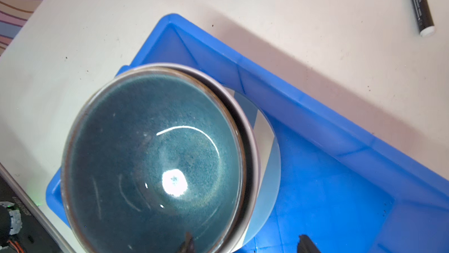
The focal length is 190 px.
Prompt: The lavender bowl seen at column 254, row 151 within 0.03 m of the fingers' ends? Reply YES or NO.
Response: NO

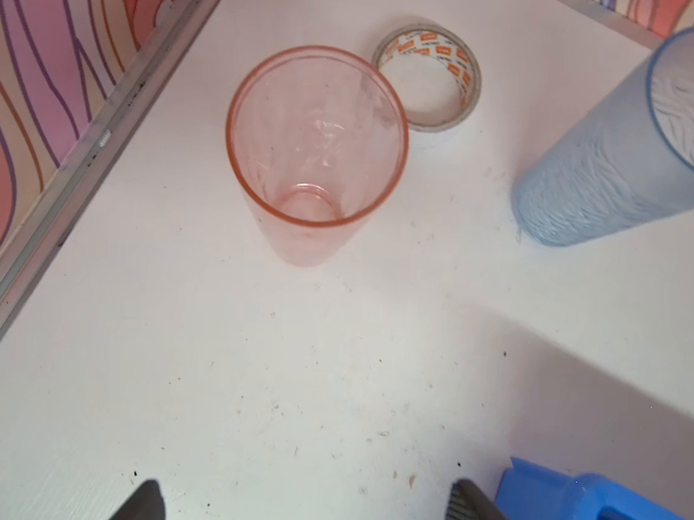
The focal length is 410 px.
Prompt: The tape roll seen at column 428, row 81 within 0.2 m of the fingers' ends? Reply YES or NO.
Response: NO

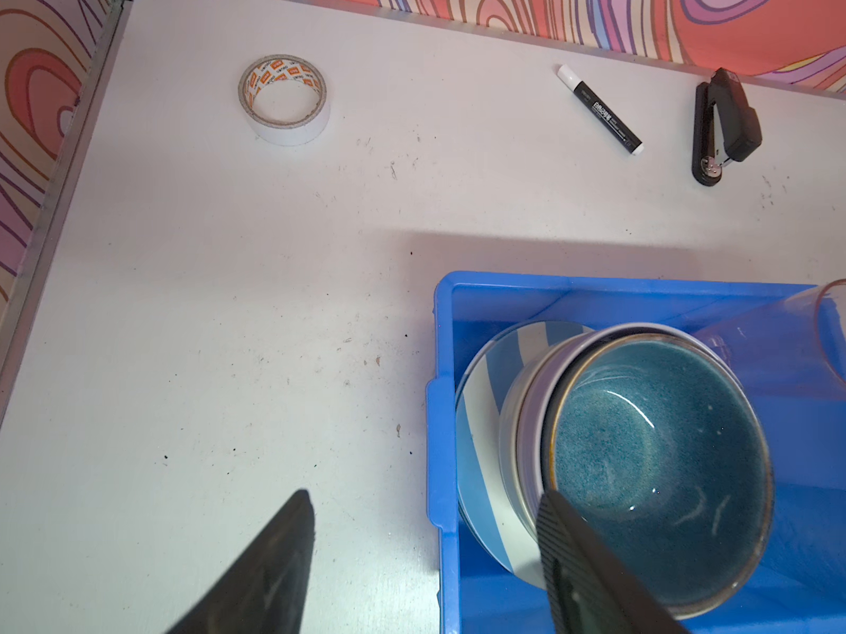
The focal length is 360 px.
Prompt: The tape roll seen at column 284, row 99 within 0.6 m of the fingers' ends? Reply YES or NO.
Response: YES

